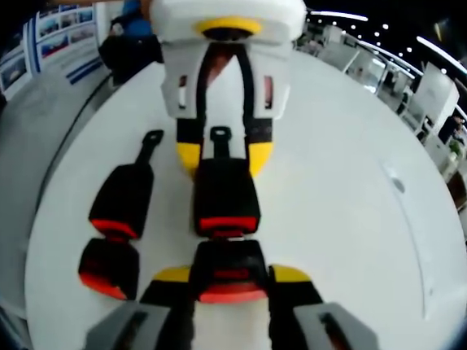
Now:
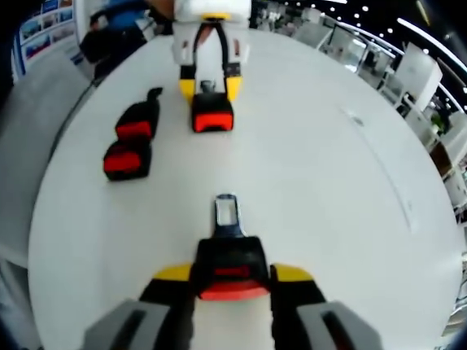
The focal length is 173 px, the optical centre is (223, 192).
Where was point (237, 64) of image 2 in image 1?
[268, 122]
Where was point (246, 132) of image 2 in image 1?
[270, 234]
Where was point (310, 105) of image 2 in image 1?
[351, 167]
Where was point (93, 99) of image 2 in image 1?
[88, 128]
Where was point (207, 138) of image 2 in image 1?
hidden
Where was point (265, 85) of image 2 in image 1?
[299, 134]
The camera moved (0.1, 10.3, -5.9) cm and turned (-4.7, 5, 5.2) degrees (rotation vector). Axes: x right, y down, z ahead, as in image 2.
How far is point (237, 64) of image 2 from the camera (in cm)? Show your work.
Match in image 1: (268, 122)
Lens distortion: too large to triangulate
Estimated depth ≈ 18.1 cm
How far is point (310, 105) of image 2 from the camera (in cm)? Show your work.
Match in image 1: (351, 167)
Lens distortion: too large to triangulate
Estimated depth ≈ 28.7 cm
